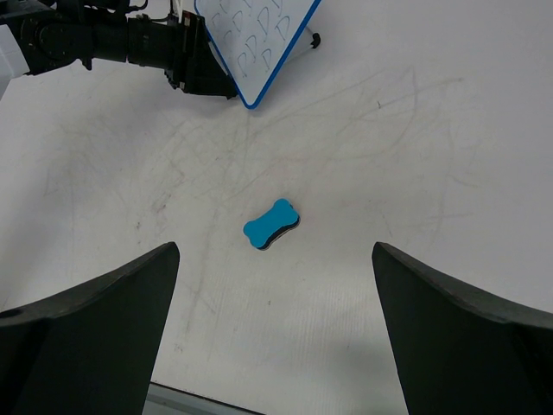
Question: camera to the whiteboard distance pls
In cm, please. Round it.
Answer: approx. 48 centimetres

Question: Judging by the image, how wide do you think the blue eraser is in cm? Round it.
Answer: approx. 3 centimetres

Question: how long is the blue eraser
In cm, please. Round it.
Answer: approx. 7 centimetres

